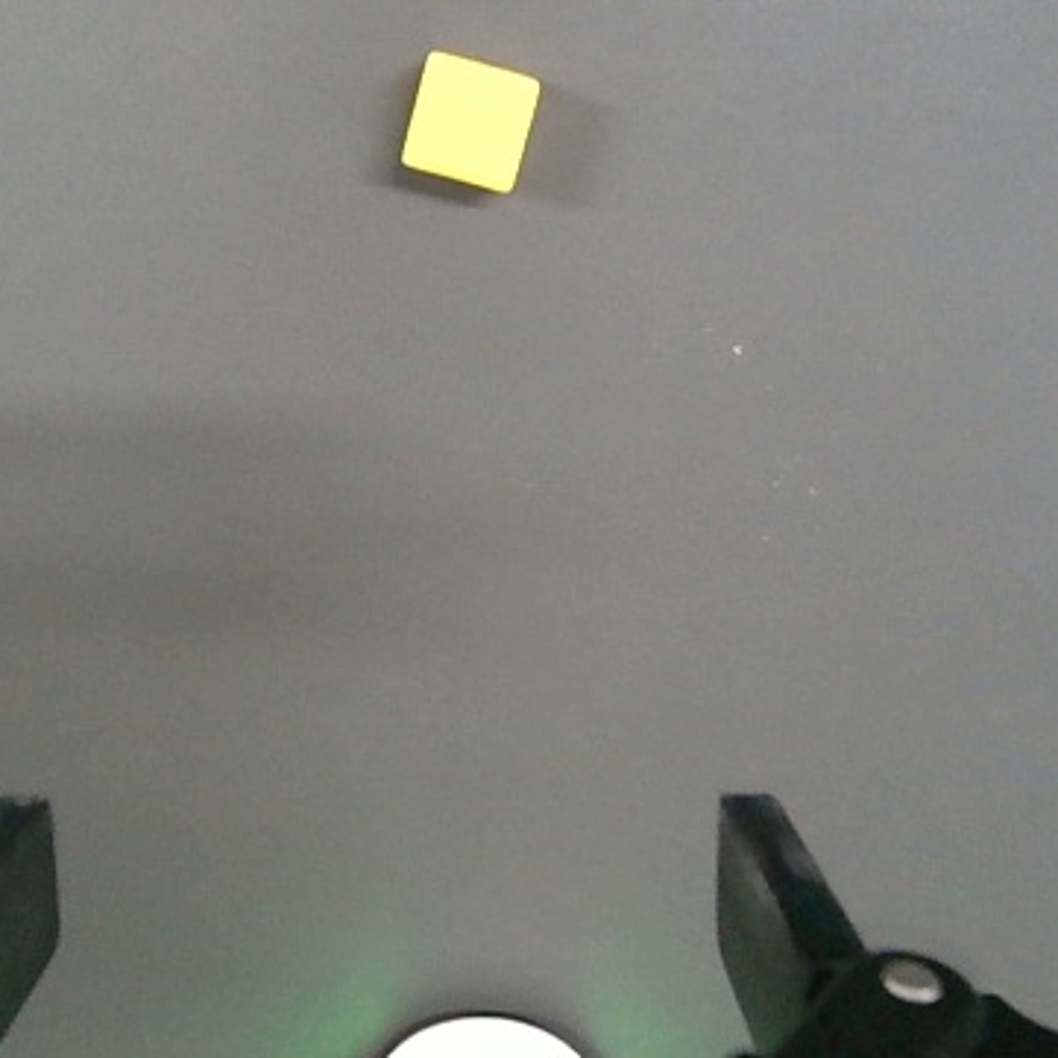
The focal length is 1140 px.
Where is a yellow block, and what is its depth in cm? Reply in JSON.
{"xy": [473, 109], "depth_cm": 48.2}
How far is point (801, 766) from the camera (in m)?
0.625
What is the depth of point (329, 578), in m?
0.608
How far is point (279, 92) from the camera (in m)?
0.536
